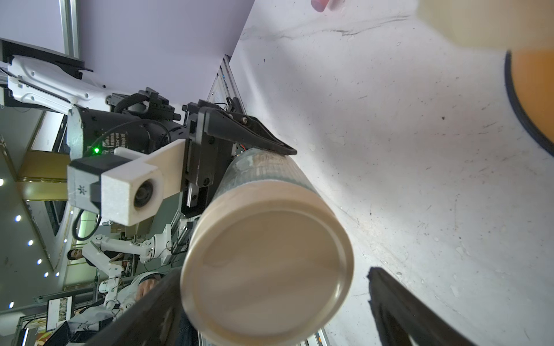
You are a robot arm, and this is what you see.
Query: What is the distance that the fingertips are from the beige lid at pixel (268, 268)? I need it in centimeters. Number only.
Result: 1.0
